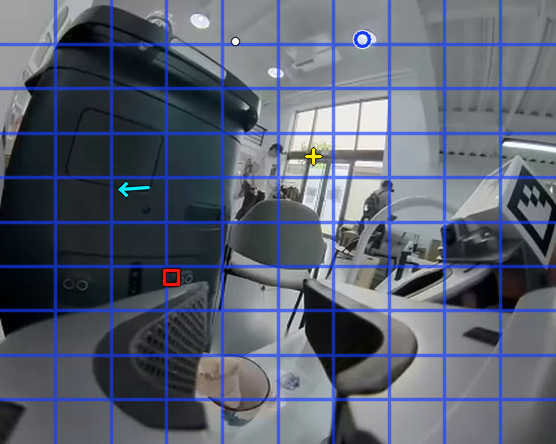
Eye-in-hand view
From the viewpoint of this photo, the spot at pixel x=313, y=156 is 5.85m away.
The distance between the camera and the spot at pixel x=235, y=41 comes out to 4.04m.
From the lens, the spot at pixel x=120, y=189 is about 0.28m away.
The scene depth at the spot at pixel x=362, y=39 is 3.09m.
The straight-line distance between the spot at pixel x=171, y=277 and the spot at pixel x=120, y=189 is 0.23m.
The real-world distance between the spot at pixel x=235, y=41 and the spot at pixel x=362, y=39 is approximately 3.49m.
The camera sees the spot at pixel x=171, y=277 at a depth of 0.41m.
